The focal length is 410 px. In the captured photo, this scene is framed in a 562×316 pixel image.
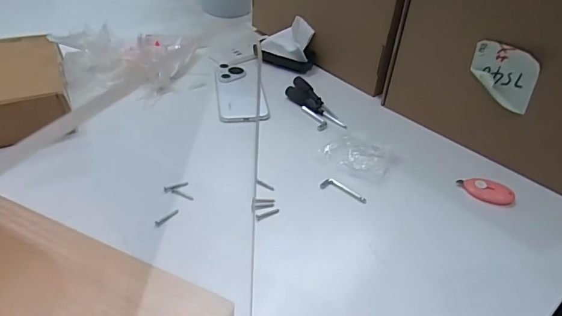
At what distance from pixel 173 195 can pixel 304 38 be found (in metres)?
0.403

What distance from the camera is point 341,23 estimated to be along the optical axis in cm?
82.1

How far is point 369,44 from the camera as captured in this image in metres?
0.801

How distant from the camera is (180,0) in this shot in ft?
3.197

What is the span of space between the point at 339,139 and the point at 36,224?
0.411m

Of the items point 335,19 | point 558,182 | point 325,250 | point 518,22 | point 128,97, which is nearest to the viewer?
point 325,250

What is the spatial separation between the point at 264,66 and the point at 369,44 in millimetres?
235

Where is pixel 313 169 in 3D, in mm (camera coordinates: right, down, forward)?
(40, 14, 514)

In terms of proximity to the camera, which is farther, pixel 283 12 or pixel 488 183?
pixel 283 12

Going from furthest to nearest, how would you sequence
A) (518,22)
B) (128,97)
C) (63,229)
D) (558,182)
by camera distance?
(128,97) > (558,182) > (518,22) > (63,229)

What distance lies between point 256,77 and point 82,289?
20.44 inches

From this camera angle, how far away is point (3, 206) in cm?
22.4

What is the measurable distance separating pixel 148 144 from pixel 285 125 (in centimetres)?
18.8

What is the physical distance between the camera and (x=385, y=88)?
2.096ft

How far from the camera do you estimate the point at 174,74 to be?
653 millimetres

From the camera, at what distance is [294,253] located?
1.358ft

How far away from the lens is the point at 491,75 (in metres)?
0.503

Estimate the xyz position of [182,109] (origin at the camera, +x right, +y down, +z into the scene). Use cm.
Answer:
(-14.3, -7.0, 59.1)

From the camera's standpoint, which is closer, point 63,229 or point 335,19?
point 63,229

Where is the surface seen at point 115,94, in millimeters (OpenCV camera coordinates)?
(-244, -93, 603)

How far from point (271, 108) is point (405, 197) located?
240 mm

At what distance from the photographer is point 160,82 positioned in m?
0.623

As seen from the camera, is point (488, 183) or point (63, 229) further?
point (488, 183)
